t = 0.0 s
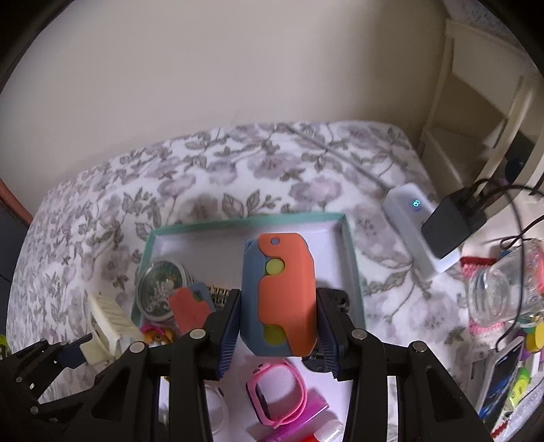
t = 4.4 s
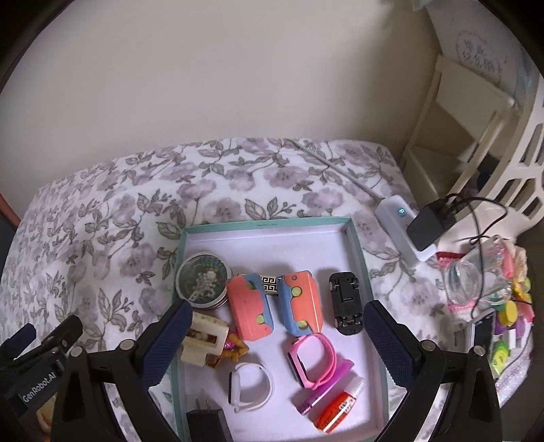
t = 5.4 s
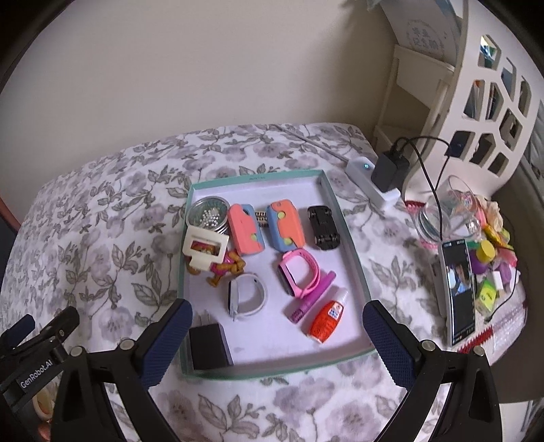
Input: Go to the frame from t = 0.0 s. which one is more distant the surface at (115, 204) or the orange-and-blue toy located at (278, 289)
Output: the surface at (115, 204)
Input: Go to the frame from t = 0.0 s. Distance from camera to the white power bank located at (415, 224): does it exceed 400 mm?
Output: nope
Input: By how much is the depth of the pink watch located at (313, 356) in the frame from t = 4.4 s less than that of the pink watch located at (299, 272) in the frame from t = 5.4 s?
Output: 68 mm
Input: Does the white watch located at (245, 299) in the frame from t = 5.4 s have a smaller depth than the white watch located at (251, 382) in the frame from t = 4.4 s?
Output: nope
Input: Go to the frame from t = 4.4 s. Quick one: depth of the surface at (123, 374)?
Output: around 45 mm
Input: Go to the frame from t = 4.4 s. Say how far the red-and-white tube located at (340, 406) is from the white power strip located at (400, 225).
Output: around 252 mm
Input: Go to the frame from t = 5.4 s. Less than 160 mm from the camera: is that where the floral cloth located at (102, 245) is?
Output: nope
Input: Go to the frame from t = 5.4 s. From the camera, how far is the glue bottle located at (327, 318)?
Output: around 224 mm
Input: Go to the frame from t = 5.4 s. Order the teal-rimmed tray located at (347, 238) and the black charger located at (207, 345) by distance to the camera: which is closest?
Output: the black charger
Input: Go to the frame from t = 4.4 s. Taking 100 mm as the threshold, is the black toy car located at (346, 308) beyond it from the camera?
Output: yep
